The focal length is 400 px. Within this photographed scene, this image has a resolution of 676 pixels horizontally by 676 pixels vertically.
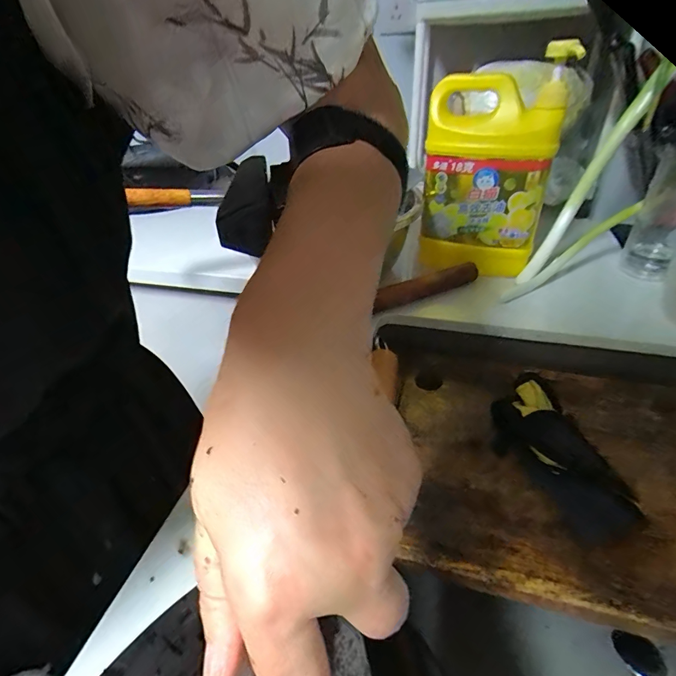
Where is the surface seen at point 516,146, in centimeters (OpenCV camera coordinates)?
(19.9, -21.4, 44.4)

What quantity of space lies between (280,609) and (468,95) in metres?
0.695

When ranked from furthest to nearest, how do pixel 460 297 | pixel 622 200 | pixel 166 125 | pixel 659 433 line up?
pixel 622 200 → pixel 460 297 → pixel 659 433 → pixel 166 125

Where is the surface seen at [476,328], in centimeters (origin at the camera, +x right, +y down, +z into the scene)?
(15.9, -1.1, 45.8)

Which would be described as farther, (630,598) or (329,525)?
(630,598)

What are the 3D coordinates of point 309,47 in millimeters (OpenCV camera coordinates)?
(-13, -130, 179)

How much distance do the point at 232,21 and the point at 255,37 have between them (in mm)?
11

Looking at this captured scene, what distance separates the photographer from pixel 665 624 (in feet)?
0.854

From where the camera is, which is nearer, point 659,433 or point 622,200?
point 659,433

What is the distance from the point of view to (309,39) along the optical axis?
17.7 cm

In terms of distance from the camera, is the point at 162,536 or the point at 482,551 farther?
the point at 482,551

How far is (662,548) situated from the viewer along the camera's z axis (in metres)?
0.297

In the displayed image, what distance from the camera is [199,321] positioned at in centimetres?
62.8

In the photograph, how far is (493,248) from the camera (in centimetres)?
50.3

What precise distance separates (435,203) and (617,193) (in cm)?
36.6

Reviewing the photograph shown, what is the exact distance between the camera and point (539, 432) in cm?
34.5

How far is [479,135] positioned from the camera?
1.495 ft

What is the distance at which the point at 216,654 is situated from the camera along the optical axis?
12.3 cm

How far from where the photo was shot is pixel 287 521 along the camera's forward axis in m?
0.115

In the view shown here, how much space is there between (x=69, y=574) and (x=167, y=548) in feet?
0.306

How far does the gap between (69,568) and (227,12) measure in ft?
1.154

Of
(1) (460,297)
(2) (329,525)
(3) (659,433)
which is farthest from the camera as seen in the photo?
(1) (460,297)

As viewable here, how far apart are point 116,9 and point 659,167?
591 mm
